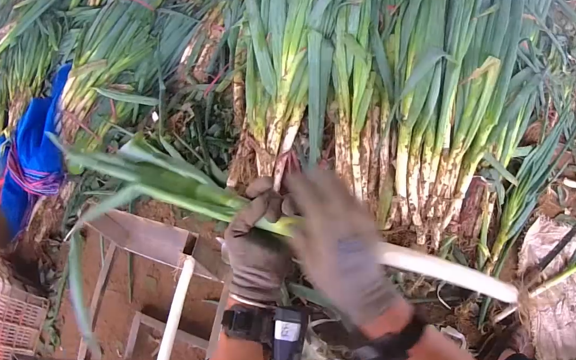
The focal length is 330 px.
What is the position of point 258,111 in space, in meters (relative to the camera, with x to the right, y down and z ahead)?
(-0.085, -0.188, 0.905)

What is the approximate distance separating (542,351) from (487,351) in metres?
0.22

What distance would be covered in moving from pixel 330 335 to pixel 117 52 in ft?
3.85

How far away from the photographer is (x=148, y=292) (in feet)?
2.79

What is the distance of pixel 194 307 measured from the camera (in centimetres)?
85.1

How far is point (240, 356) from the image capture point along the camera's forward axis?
313 mm

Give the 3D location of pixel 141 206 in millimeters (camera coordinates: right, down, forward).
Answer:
(-478, 75, 987)

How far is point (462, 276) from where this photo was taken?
34.5 centimetres

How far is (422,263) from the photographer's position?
0.35m

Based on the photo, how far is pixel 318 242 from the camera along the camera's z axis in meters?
0.33

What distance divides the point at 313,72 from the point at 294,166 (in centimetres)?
27.3

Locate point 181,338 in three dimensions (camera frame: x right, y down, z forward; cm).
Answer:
(-30.6, 40.9, 78.3)

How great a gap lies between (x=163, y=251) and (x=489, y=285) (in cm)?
60.7

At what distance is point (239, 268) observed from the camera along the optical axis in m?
0.37

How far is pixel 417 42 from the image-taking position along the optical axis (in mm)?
673

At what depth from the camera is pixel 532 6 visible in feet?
2.75

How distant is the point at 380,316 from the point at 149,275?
30.27 inches
